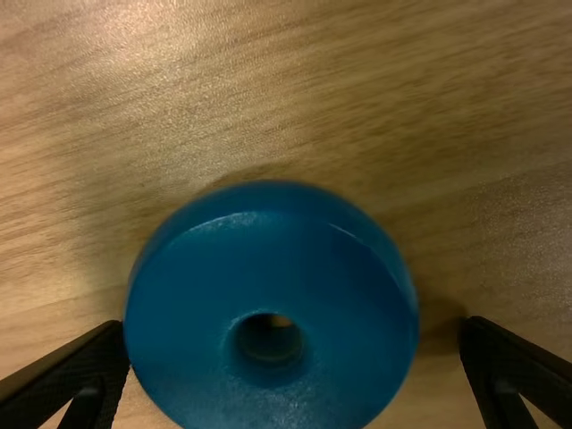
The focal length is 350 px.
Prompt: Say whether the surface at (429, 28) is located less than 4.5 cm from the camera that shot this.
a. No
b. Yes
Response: a

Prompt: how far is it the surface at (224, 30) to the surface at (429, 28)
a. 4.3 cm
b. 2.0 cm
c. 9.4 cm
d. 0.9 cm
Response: a

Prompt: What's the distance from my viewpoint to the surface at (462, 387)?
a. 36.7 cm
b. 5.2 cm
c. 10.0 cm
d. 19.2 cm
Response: c

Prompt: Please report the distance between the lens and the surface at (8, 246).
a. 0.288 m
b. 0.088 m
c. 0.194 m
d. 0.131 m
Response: b

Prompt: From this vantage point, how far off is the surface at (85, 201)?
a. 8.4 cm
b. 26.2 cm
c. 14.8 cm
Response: a

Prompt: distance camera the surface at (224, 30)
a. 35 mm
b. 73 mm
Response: b

